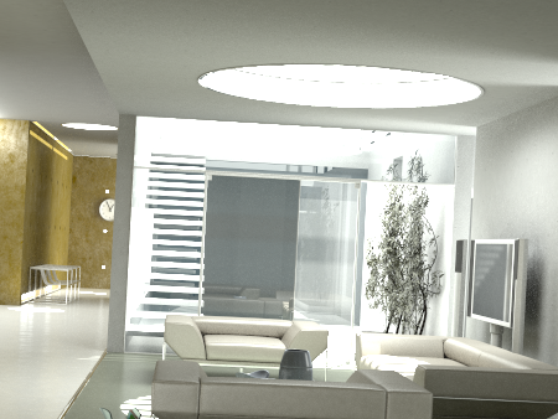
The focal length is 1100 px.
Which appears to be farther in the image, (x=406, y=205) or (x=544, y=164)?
(x=406, y=205)

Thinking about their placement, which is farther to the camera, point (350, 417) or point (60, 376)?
point (60, 376)

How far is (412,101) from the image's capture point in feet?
34.7

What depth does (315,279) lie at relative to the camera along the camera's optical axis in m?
12.6

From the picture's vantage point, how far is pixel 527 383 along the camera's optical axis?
23.1 feet

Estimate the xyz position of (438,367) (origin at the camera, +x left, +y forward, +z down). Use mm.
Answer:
(-1020, 7043, 1014)

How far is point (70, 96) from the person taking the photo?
51.9 feet

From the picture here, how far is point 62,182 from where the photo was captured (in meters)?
25.3

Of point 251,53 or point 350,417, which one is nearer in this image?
point 350,417

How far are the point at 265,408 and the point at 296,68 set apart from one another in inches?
208

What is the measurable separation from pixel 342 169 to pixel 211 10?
6168 mm

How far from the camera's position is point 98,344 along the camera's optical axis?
1323cm

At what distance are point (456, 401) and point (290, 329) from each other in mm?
3514

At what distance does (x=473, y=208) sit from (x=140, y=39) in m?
5.34

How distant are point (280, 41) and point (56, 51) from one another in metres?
5.12

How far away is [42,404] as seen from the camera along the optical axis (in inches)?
326

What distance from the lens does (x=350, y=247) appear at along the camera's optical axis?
12638mm

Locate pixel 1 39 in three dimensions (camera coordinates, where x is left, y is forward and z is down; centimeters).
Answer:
(288, 1143, -177)

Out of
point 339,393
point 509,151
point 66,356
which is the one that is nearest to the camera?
point 339,393

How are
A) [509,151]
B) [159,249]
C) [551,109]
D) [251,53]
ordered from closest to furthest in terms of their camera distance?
[251,53] → [551,109] → [509,151] → [159,249]

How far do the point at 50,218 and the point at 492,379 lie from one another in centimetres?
1741

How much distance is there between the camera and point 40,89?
15304mm

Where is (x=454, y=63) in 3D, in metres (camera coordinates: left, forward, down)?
(-1.28, 8.13, -1.06)
